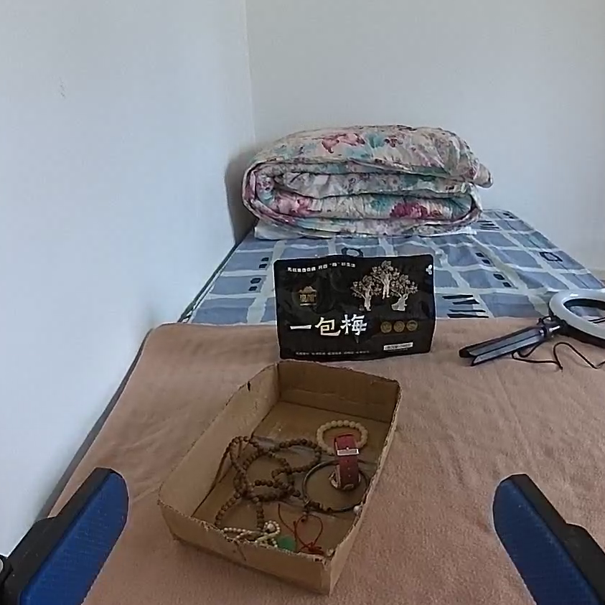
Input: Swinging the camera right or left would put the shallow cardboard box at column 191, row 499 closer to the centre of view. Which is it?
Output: left
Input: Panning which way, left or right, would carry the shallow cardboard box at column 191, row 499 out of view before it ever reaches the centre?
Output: right
